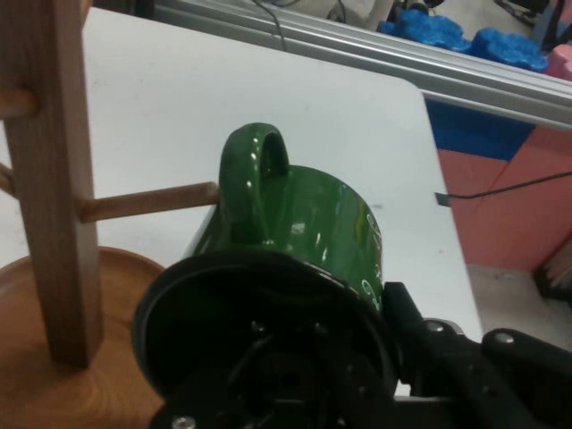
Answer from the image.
The estimated distance from the green mug at (x=308, y=220) to the spot at pixel (x=113, y=386) is 22 centimetres.
Measured from the camera, the low peg at (x=147, y=203) sits behind the green mug at (x=308, y=220) by 8 centimetres.
The distance between the camera and the spot at pixel (x=260, y=63) comes out to 64 centimetres.
